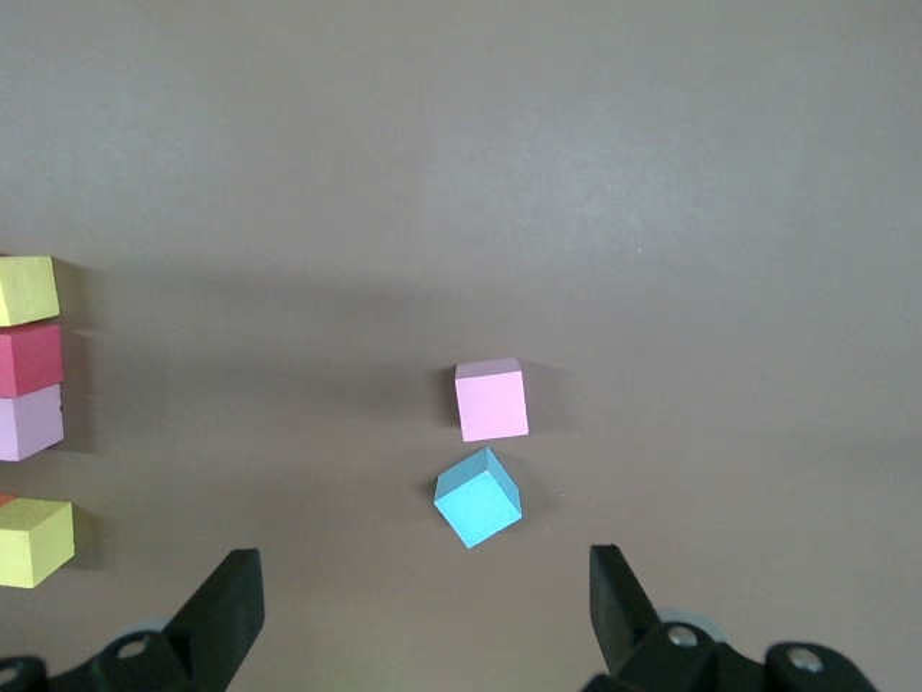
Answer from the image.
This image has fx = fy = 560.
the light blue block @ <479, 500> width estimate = 0.07m
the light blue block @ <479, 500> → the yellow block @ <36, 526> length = 0.44m
